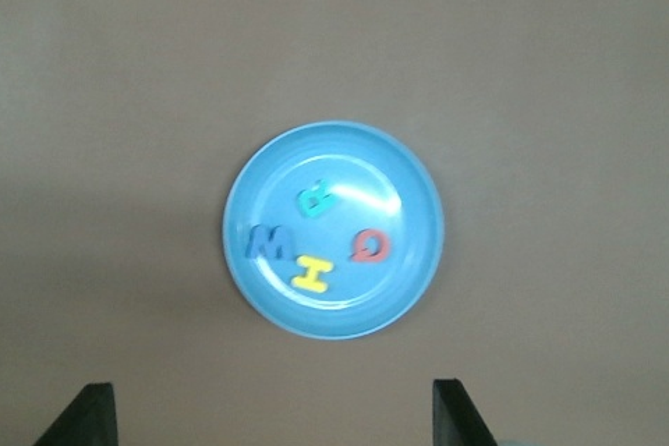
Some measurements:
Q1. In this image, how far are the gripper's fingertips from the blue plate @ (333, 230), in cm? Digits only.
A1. 34.5

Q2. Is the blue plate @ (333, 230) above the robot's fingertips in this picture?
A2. yes

